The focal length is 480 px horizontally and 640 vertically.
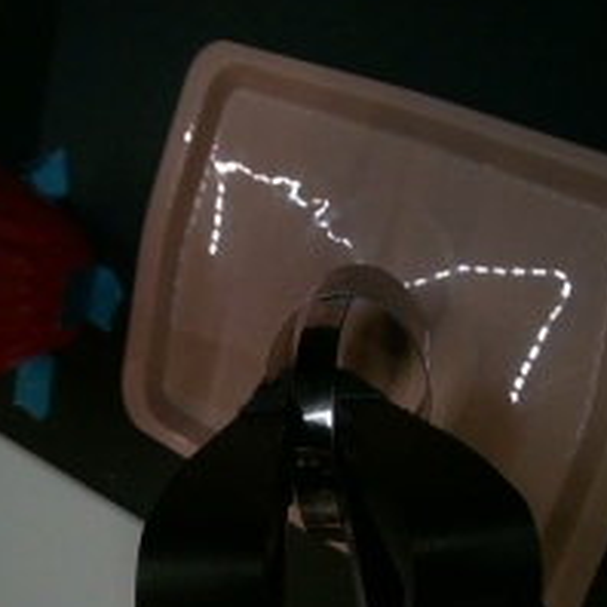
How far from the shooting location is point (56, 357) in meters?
0.260

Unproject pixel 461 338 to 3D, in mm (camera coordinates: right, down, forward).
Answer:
(67, 11, 206)

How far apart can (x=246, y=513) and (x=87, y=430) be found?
20.8cm

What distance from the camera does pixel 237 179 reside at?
9.26 inches

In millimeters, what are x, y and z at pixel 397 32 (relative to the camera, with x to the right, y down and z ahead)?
(41, -90, 218)

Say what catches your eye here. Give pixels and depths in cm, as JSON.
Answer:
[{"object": "beige tray", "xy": [519, 231], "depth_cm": 20.2}]

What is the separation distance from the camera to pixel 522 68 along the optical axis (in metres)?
0.204

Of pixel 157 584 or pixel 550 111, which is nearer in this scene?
pixel 157 584

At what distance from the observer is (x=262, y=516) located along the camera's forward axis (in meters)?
0.076

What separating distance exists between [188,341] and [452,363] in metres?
0.125

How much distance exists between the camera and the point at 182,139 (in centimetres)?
23.3

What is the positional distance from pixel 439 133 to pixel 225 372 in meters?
0.126

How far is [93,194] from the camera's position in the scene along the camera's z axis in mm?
259

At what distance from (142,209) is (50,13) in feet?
0.356

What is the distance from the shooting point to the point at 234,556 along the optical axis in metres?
0.070

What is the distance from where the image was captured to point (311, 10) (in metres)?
0.229

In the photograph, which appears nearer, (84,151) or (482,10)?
(482,10)

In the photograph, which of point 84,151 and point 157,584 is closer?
point 157,584
